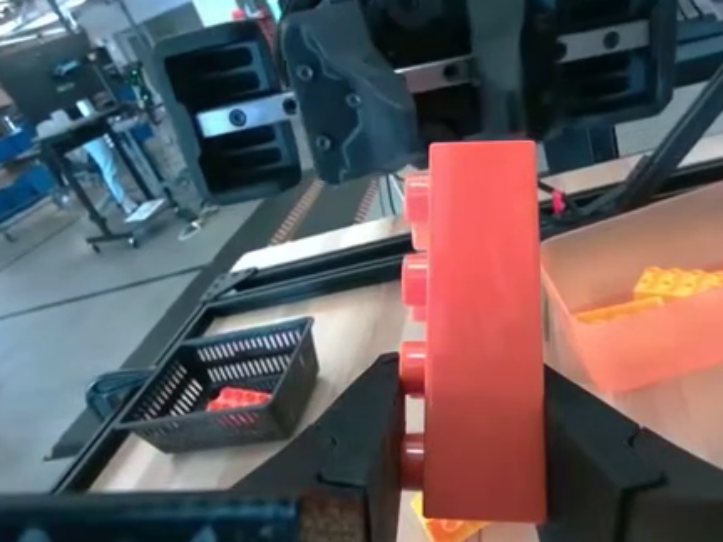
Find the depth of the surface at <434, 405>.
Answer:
The camera is 0.086m from the surface at <434, 405>.
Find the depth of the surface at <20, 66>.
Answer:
The camera is 3.817m from the surface at <20, 66>.
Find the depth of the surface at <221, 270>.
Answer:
The camera is 3.195m from the surface at <221, 270>.
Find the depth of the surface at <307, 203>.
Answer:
The camera is 3.588m from the surface at <307, 203>.
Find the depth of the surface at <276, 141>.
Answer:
The camera is 0.216m from the surface at <276, 141>.
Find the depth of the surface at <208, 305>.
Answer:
The camera is 0.692m from the surface at <208, 305>.
